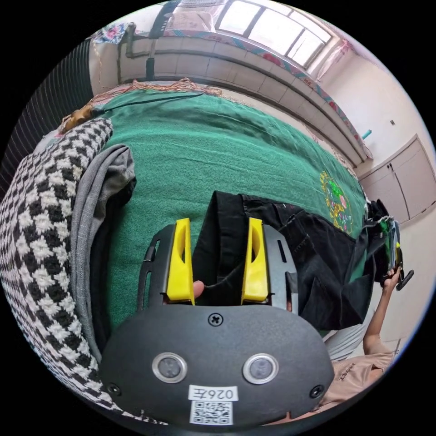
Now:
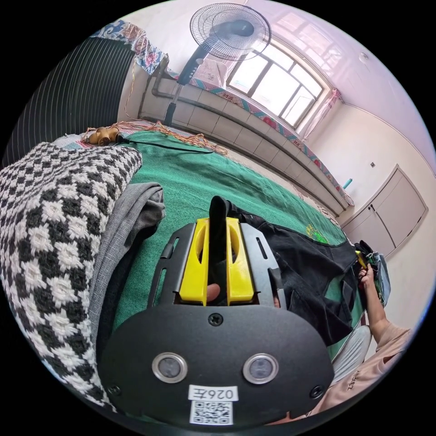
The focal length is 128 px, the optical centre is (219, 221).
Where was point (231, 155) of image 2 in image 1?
[227, 94]
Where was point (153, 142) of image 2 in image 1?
[129, 102]
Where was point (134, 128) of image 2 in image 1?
[111, 96]
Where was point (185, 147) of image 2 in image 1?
[167, 95]
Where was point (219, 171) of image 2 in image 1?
[209, 113]
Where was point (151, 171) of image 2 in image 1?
[129, 131]
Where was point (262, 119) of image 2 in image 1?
[262, 56]
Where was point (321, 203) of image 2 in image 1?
[338, 150]
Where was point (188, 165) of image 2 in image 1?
[171, 114]
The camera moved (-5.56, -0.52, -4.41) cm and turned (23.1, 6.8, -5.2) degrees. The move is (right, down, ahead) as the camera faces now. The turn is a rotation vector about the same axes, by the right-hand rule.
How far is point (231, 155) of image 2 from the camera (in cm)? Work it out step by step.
In image 1: (227, 94)
Lens distortion: too large to triangulate
Depth by eye ≈ 75.9 cm
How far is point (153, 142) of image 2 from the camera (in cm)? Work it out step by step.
In image 1: (129, 102)
Lens distortion: too large to triangulate
Depth by eye ≈ 42.0 cm
